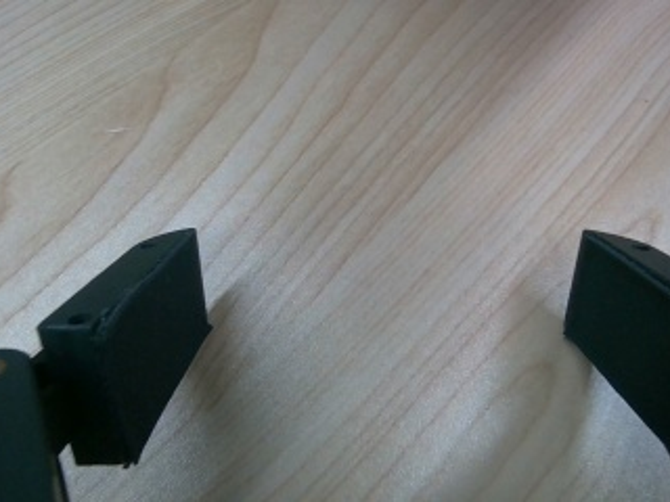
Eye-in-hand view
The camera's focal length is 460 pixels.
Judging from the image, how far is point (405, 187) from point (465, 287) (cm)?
3.0
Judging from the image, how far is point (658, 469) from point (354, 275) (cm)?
7.2
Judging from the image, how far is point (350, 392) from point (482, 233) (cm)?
4.9
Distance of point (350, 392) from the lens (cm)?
9.4
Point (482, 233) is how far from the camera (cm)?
11.0
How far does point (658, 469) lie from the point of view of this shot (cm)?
8.6
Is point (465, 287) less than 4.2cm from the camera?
No
